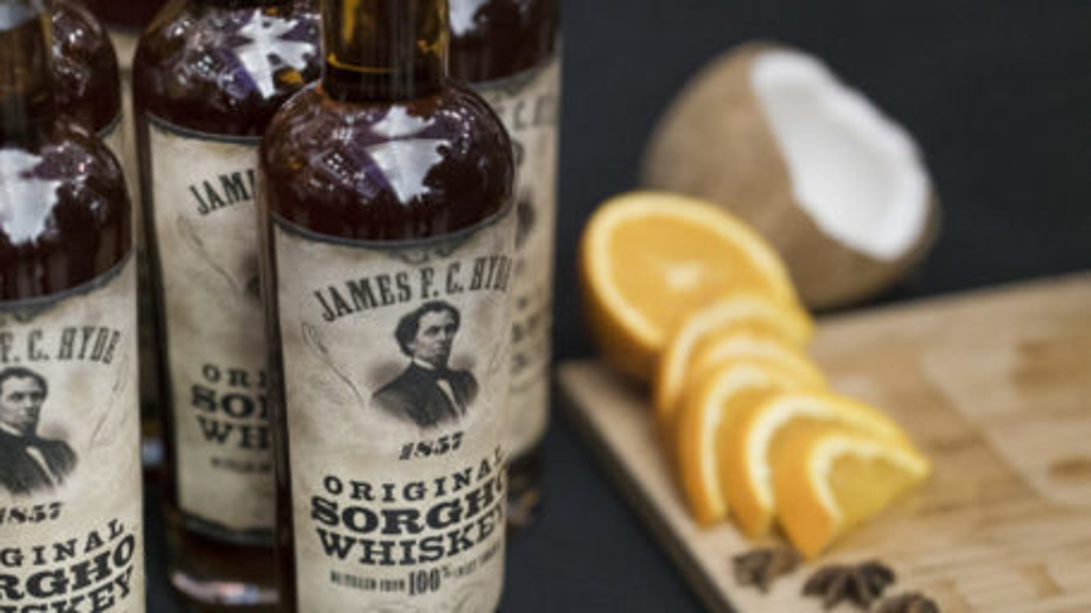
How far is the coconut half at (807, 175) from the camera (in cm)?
117.9
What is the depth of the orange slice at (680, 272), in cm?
110.8
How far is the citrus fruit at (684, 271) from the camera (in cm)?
110.8
